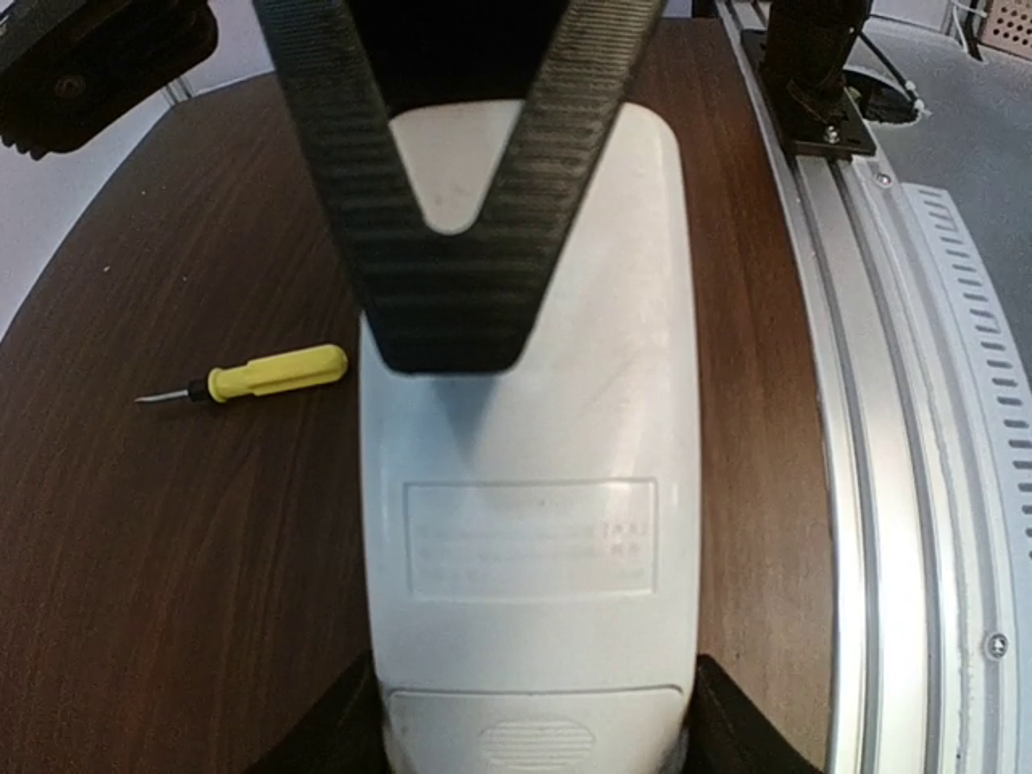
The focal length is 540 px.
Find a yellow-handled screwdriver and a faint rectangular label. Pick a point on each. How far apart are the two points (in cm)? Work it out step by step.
Yellow-handled screwdriver: pixel (266, 373), depth ≈ 25.6 cm
Faint rectangular label: pixel (529, 540), depth ≈ 7.7 cm
Offset across the image ≈ 13.9 cm
Depth offset = 25.6 − 7.7 = 17.9 cm
Distance = √(offset across the image² + depth offset²) = √(13.9² + 17.9²) = 22.7 cm
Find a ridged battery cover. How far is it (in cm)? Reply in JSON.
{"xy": [532, 734], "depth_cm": 7.6}
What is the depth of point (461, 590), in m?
0.077
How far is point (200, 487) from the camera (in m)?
0.247
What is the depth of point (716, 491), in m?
0.207
